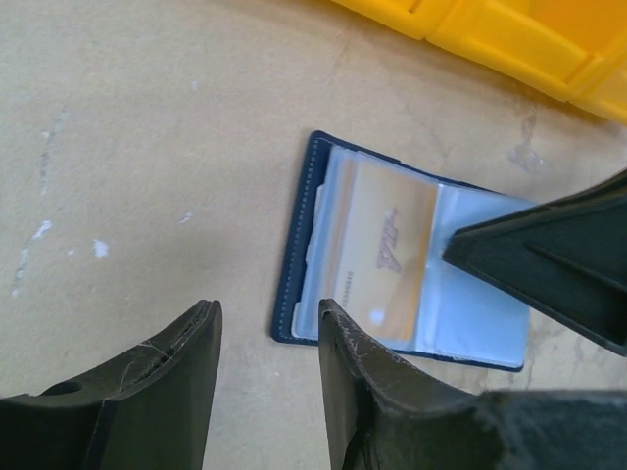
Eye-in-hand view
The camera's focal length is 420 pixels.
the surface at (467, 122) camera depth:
0.267 meters
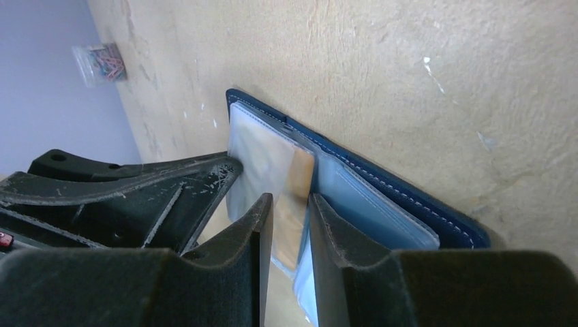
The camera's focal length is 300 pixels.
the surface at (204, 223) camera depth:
0.180 meters
